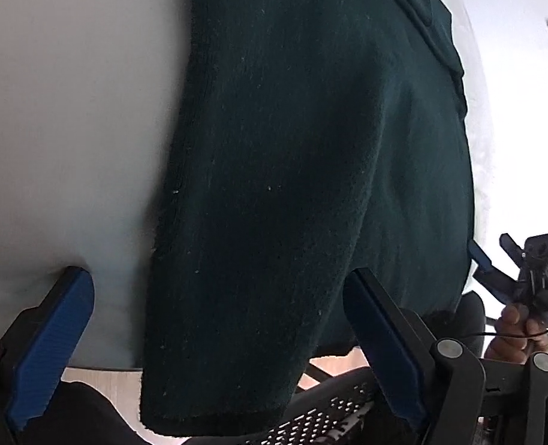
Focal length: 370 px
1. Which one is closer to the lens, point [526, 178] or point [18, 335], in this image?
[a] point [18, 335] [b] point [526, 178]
[a]
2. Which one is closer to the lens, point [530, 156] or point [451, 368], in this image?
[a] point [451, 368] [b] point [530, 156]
[a]
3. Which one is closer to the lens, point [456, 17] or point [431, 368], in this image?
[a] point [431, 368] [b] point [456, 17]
[a]
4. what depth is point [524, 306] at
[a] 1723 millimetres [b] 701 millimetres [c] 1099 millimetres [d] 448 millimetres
[d]
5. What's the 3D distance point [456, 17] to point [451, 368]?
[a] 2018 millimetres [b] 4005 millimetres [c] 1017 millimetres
[c]
